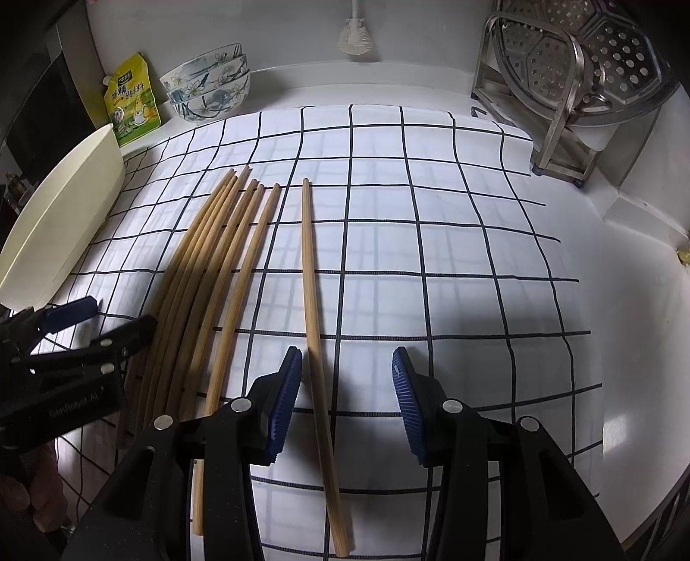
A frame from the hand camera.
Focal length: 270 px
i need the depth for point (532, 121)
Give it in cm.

About 23.1 centimetres from the camera.

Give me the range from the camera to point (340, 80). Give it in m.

0.309 metres, roughly.

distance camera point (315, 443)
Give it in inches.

It's roughly 4.3 inches from the lens.

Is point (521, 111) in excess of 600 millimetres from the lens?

No.

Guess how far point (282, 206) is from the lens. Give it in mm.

181 millimetres.

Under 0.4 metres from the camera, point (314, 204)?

Yes.

